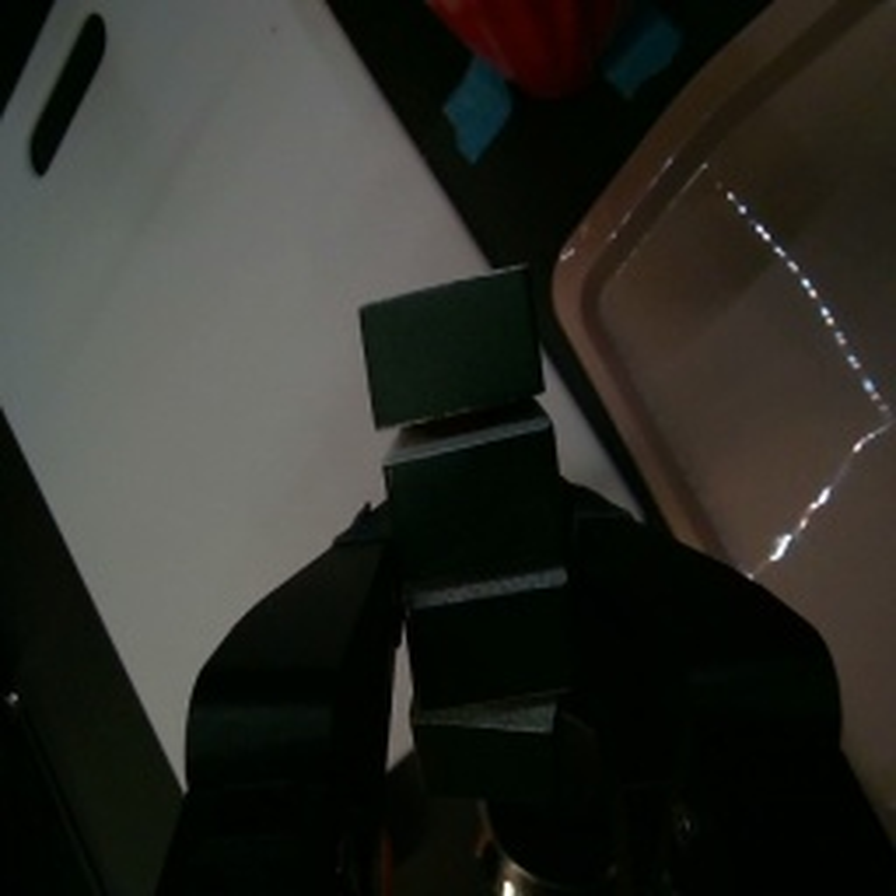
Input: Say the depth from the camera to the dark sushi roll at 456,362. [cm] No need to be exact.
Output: 11 centimetres
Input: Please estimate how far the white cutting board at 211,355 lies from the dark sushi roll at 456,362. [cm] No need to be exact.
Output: 23 centimetres
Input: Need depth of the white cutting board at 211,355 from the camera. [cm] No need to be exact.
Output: 30 centimetres
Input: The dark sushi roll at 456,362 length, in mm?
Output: 35 millimetres
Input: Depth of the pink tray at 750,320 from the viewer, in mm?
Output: 206 millimetres
